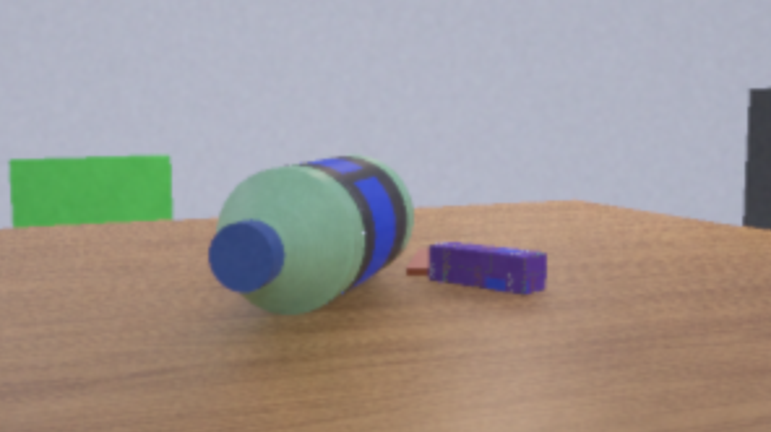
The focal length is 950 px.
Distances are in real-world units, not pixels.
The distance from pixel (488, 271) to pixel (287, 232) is 0.14 m.
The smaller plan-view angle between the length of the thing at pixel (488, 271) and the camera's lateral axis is 42 deg.
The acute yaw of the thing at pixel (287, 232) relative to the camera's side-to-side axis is 74 deg.
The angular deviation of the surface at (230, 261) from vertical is 0 deg.
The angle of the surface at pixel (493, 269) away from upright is 1 deg.
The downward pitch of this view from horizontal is 7 deg.
